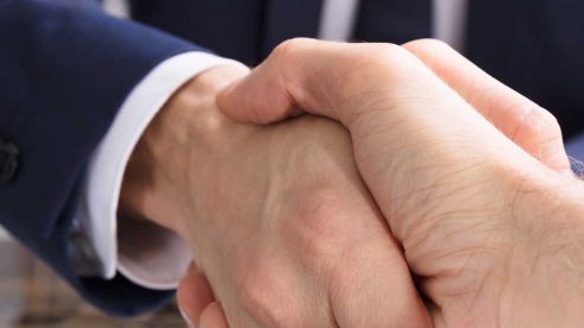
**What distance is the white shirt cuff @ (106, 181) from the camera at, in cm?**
49.0 cm

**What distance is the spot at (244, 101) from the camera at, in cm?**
44.9 cm

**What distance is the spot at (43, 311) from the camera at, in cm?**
56.4 cm

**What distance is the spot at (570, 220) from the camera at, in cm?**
35.9 cm

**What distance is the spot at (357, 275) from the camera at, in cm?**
39.6 cm

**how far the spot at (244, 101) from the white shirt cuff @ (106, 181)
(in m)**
0.072 m

